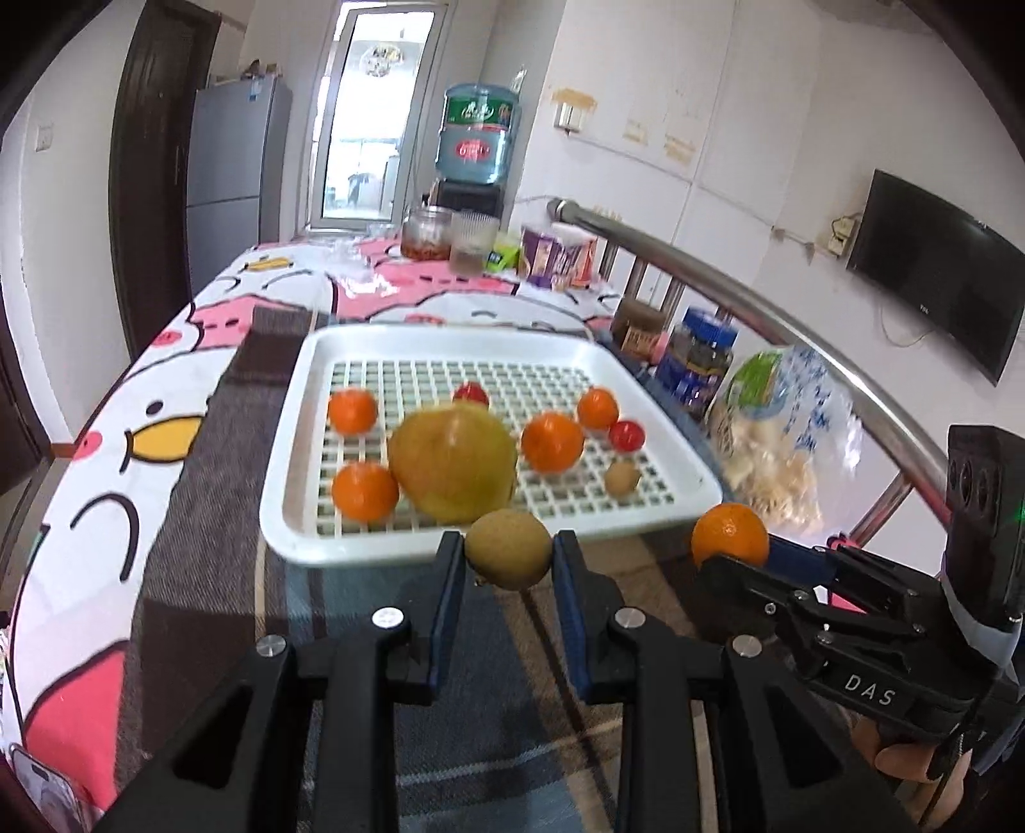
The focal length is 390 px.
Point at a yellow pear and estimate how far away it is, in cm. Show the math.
Pixel: (450, 455)
Edges: (401, 486), (509, 435)
Span in pixels = √((509 - 401)² + (486 - 435)²) = 119 px
True span ≈ 6.5 cm
Depth = focal length × true span / span in pixels = 390 × 6.5 / 119 = 21.3 cm
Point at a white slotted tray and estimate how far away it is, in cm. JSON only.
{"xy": [410, 366], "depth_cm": 36.4}
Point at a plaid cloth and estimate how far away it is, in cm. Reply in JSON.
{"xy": [507, 750], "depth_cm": 14.6}
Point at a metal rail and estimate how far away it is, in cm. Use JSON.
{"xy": [745, 302], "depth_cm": 51.7}
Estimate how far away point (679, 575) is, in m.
0.250
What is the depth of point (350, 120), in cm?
199.0
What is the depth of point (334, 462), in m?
0.252
